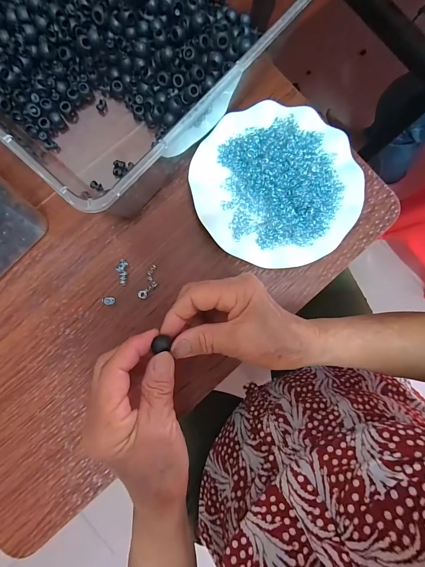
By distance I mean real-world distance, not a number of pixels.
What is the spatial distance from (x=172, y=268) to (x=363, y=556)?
27.9 centimetres

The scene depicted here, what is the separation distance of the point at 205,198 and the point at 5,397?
0.306 metres

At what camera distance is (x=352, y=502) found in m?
0.210

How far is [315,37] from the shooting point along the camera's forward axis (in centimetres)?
86.3

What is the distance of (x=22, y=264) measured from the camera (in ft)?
1.007

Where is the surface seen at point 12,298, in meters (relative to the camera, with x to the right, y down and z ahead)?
(-0.223, 0.017, 0.304)

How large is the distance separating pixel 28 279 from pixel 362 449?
0.370m

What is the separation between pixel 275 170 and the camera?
300mm

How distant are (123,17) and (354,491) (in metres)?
0.480

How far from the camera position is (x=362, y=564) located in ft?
0.583

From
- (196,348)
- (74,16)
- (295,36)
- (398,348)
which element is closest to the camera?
(196,348)

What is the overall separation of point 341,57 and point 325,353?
1.057 metres

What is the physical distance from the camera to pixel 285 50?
89.9cm

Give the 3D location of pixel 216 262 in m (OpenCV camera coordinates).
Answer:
(0.004, -0.024, 0.320)

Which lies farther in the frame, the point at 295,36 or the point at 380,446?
the point at 295,36

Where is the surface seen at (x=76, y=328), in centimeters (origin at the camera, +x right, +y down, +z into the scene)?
(-15.0, 5.0, 30.3)

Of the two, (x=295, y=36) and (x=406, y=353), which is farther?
(x=295, y=36)

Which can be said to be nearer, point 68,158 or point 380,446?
point 380,446

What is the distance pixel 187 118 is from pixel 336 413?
1.012ft

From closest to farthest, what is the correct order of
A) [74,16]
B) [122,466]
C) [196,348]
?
[122,466] < [196,348] < [74,16]

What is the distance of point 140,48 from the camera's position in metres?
0.282

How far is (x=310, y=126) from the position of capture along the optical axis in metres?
0.316

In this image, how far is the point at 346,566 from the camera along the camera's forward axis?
0.181m
